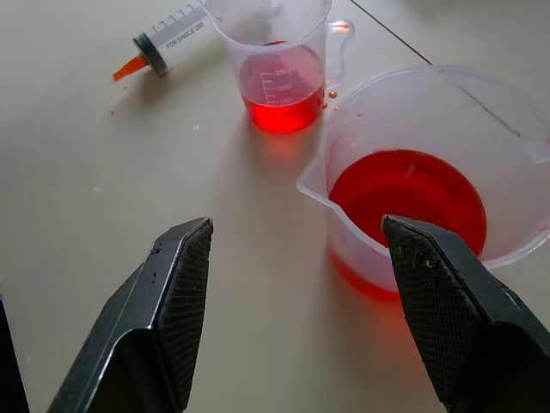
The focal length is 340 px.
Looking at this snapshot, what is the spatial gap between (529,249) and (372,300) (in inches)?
4.67

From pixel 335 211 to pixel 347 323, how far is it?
101 mm

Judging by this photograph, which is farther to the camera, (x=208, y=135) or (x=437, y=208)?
(x=208, y=135)

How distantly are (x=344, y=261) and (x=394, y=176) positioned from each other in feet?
0.21

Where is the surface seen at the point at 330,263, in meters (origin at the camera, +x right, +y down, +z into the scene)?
(0.041, 0.038, 0.227)

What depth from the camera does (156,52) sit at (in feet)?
0.95

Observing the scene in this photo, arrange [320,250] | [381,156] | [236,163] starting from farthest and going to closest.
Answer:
[236,163], [320,250], [381,156]

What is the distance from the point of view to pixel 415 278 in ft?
0.26

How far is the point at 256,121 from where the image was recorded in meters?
0.27

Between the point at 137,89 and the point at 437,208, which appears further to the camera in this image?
the point at 137,89

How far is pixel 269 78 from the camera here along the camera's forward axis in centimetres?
22.3

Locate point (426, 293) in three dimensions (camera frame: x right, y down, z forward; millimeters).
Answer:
(35, 19, 74)

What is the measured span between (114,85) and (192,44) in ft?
0.27

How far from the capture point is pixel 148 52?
0.29 metres

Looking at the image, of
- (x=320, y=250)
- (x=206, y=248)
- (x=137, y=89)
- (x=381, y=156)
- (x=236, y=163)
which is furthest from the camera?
(x=137, y=89)

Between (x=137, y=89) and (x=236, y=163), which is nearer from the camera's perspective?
(x=236, y=163)

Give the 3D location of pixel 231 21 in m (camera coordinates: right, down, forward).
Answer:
(-0.026, -0.127, 0.231)

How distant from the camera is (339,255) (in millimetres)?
221

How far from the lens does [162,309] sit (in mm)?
61

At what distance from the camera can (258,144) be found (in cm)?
27.2

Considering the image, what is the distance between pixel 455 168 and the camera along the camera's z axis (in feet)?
0.63

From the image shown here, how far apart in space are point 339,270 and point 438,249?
0.513 feet
